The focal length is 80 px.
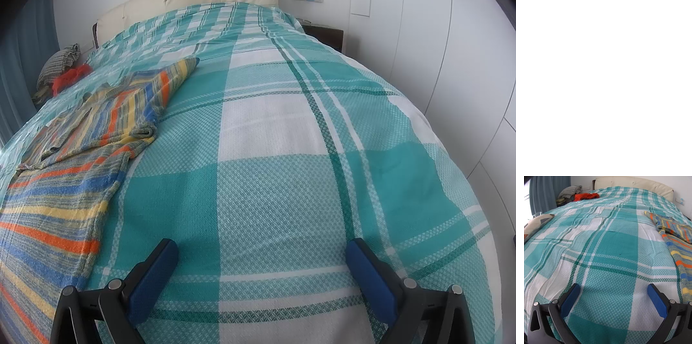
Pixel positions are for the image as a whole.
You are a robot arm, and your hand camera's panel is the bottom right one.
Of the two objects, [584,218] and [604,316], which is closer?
[604,316]

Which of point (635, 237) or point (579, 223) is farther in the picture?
point (579, 223)

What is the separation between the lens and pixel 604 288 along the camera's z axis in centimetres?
8.5

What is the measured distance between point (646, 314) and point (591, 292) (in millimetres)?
65

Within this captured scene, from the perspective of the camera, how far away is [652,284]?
7.7 cm

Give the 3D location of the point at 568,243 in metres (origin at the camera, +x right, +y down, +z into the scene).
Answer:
(-0.079, -0.033, 0.144)

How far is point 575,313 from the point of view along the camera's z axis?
0.068m

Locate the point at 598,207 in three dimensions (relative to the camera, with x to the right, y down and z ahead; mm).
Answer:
(-42, -218, 276)

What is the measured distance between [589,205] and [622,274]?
1.557ft

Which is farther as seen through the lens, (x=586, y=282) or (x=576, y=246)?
(x=576, y=246)

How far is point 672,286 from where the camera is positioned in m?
0.076

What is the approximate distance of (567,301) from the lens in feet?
0.208

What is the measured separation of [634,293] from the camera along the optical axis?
79mm

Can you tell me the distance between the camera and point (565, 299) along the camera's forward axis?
63 mm

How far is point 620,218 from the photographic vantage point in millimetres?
213

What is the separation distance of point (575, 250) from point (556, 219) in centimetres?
28.6

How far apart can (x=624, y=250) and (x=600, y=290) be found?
73mm
